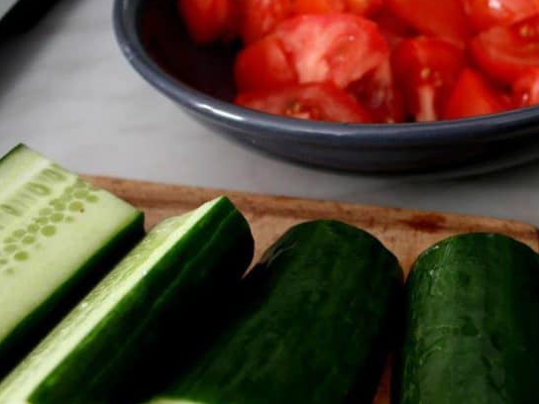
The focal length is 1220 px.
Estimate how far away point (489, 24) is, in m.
0.421
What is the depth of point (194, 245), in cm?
31.8
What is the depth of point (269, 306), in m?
0.314
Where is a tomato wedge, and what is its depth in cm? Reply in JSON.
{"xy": [308, 103], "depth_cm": 38.7}
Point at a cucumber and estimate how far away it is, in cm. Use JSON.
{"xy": [484, 387], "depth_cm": 29.4}
